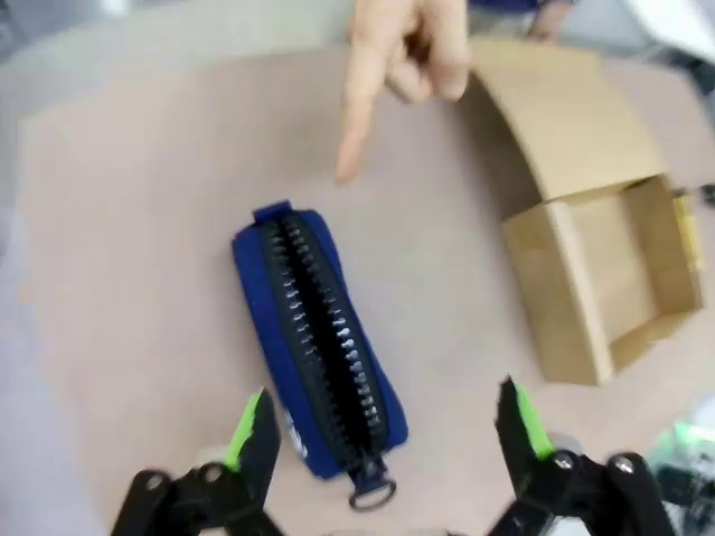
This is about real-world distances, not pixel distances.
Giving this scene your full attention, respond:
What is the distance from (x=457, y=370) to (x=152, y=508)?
34.1cm

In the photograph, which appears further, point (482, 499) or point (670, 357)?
point (670, 357)

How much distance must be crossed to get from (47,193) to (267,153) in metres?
0.230

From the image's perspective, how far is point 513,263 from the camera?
0.409 metres

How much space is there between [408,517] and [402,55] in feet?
1.294

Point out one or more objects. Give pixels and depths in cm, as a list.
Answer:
- pouch [318,345]: 26.0 cm

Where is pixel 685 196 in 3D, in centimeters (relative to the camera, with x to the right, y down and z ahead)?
(59.6, -13.3, 55.7)

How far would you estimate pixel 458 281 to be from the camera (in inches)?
15.78

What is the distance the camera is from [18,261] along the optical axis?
11.55 inches

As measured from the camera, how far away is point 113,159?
13.21 inches

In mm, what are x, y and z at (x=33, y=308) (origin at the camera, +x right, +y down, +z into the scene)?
(-304, 36, 292)

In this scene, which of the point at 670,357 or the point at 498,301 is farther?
the point at 670,357

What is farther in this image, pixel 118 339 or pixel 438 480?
pixel 438 480

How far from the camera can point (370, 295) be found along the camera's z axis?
37.6cm

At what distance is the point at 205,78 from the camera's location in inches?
14.66

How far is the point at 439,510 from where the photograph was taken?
13.80 inches

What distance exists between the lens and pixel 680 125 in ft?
1.991

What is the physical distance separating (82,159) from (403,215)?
13.05 inches
